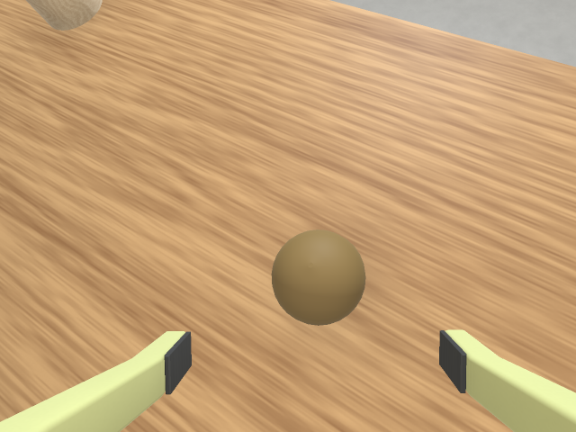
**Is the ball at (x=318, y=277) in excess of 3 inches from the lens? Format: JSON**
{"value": true}

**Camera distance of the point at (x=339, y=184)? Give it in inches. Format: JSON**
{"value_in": 8.1}

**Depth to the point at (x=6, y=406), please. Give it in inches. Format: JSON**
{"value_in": 7.9}

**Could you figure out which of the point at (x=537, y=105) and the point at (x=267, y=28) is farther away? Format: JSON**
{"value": "point at (x=267, y=28)"}

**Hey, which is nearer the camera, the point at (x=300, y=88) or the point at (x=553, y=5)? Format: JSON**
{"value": "point at (x=300, y=88)"}

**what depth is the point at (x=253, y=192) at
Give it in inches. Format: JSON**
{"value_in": 8.5}

